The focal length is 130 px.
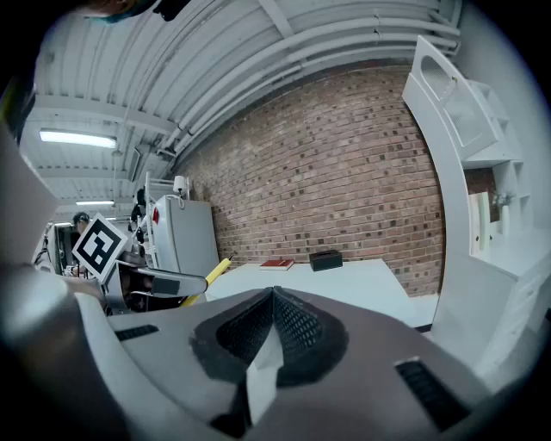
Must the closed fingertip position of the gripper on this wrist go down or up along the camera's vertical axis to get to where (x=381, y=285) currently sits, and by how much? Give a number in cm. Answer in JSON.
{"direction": "down", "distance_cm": 22.7}

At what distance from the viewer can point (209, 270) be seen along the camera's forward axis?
4.132 feet

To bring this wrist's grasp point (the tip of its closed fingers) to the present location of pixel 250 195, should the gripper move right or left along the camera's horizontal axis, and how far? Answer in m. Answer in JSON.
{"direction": "left", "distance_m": 0.233}

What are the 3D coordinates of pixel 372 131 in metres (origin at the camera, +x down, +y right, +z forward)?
(-0.668, 0.716, 0.718)

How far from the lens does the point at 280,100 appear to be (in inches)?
41.04

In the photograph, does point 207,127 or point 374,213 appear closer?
point 374,213

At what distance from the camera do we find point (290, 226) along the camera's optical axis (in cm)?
105.9

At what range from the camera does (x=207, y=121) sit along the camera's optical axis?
1.282 meters

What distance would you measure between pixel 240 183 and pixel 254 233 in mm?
534

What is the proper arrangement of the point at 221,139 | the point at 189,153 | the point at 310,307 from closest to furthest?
the point at 310,307 → the point at 221,139 → the point at 189,153

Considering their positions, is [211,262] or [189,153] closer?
[211,262]

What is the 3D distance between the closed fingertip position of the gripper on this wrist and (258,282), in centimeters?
75.5

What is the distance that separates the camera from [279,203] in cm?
109.9

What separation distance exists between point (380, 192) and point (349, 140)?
443 mm

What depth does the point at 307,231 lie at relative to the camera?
0.997 metres

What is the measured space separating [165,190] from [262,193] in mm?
1935

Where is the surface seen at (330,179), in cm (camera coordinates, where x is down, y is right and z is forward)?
(-31.0, 40.3, 89.8)

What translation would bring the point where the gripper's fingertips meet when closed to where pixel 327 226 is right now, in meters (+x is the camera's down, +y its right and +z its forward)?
(-0.012, 0.391, 0.818)

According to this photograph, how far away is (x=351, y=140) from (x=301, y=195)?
572mm

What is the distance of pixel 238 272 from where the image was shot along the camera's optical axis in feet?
3.352

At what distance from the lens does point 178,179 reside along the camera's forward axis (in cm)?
131.8

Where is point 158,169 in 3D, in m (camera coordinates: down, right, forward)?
(-1.043, -2.329, 1.975)

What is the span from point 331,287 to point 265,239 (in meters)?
0.729

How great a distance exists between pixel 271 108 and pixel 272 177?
784 mm

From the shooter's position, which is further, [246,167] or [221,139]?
[221,139]

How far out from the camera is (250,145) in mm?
1219

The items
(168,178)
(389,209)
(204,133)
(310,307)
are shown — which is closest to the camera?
(310,307)
